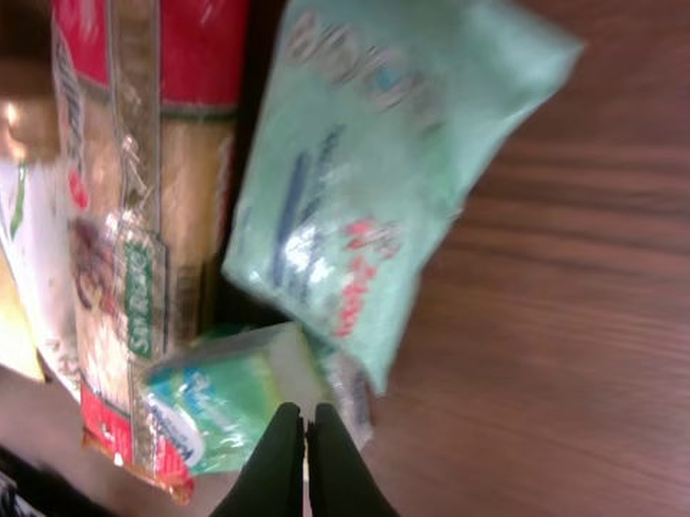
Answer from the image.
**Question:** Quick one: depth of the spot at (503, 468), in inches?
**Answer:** It's roughly 7.3 inches from the lens.

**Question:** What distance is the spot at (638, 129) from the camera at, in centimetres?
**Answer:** About 12.4 centimetres from the camera.

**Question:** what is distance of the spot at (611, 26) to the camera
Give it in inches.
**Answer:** Roughly 4.7 inches.

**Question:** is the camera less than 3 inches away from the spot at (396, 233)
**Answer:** No

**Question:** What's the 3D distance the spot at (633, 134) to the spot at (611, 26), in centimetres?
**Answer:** My estimate is 2.7 centimetres.

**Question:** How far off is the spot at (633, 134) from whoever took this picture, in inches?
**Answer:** Looks like 4.9 inches.

